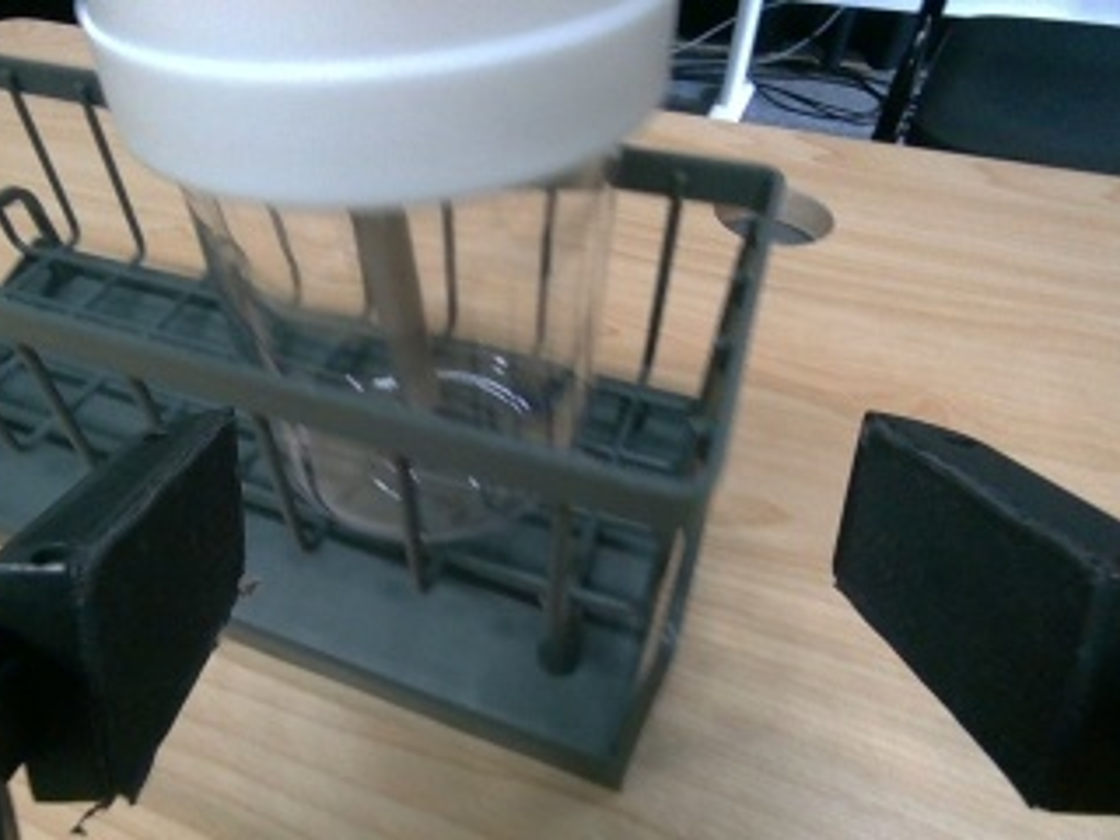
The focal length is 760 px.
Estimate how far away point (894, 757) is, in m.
0.17
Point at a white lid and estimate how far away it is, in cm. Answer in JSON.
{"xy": [334, 103], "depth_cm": 8.2}
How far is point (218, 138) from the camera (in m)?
0.09
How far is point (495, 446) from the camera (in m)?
0.11
